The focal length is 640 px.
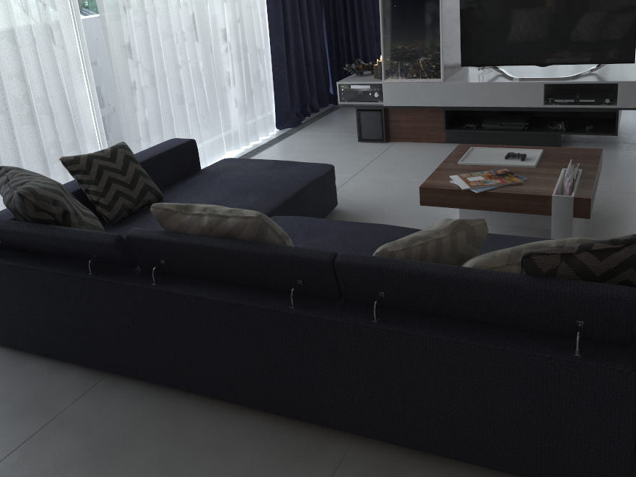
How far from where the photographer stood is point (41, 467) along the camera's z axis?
213cm

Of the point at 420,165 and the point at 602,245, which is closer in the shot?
the point at 602,245

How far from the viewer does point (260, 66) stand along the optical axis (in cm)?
558

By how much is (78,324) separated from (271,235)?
91 centimetres

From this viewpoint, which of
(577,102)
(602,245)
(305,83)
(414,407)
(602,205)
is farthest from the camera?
(305,83)

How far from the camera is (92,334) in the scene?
2488 millimetres

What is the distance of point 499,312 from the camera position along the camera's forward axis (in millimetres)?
1780

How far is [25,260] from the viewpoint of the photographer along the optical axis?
8.42 ft

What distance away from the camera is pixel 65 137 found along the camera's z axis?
3.89 meters

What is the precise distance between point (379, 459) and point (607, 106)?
135 inches

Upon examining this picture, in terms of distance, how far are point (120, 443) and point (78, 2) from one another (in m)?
3.00

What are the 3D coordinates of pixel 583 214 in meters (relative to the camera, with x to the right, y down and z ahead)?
(1.21, -0.11, 2.92)

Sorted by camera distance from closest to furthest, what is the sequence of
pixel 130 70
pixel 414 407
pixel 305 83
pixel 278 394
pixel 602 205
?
pixel 414 407 → pixel 278 394 → pixel 602 205 → pixel 130 70 → pixel 305 83

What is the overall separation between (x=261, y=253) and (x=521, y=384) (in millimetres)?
851

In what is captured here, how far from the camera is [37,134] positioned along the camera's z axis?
12.0 feet

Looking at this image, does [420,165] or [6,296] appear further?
[420,165]

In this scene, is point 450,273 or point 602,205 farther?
point 602,205

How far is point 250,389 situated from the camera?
221 cm

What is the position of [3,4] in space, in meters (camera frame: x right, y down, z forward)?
(-1.69, -1.25, 3.35)

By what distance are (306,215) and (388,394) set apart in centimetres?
175

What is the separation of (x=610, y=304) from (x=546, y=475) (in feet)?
1.76

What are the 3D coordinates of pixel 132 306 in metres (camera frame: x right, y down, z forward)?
(-0.66, 0.24, 2.32)

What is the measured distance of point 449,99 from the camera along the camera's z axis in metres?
4.90
